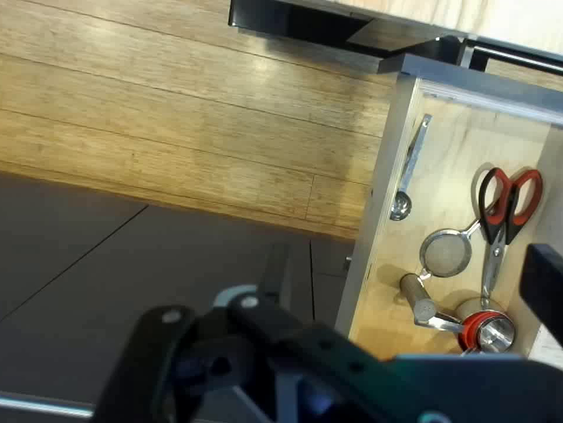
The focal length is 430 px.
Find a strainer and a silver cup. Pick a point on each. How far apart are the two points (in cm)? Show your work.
Strainer: pixel (445, 252), depth ≈ 63.1 cm
Silver cup: pixel (497, 334), depth ≈ 61.5 cm
Offset in the image plane ≈ 13.5 cm
Depth offset = 63.1 - 61.5 = 1.6 cm
Total distance = √(offset in the image plane² + depth offset²) = √(13.5² + 1.6²) = 13.6 cm
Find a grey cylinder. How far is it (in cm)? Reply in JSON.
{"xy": [417, 298], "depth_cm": 57.6}
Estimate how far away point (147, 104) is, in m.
1.155
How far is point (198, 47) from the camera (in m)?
1.120
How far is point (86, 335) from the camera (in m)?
0.566
